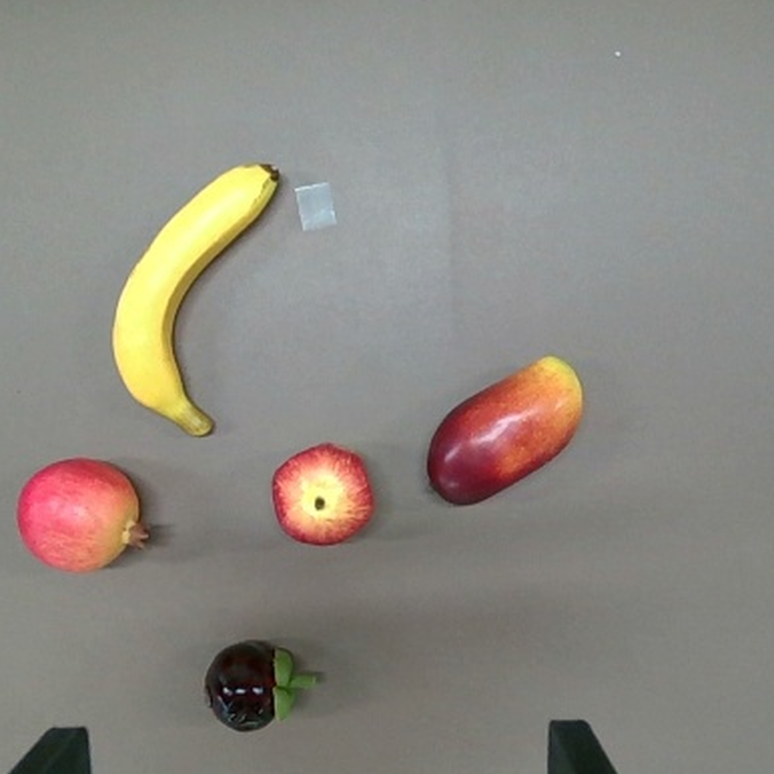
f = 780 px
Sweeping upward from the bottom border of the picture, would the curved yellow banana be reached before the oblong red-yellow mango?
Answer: no
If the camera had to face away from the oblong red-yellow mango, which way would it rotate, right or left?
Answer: left
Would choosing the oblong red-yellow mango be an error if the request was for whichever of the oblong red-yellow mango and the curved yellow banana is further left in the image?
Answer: yes
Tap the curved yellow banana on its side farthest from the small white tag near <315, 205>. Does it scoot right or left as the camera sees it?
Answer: right
